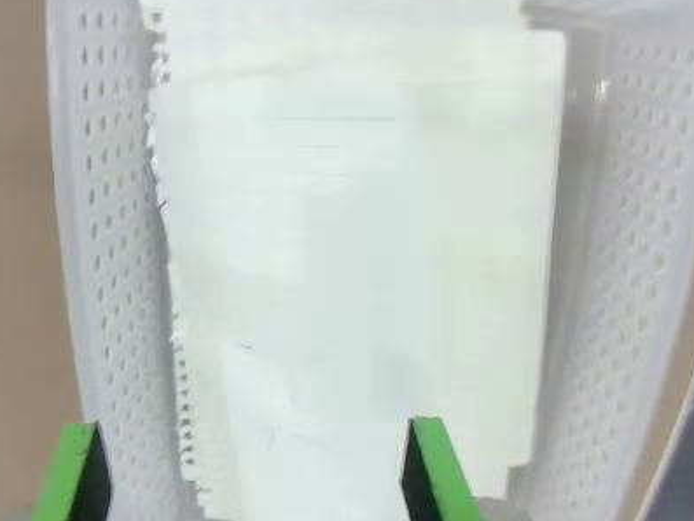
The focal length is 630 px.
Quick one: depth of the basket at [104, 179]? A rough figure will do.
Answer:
The basket at [104, 179] sits about 8 inches away.
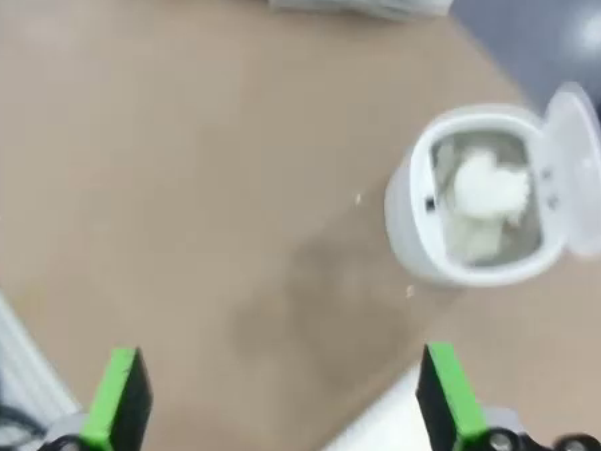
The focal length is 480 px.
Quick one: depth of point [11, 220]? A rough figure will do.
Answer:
Point [11, 220] sits about 20 inches away.
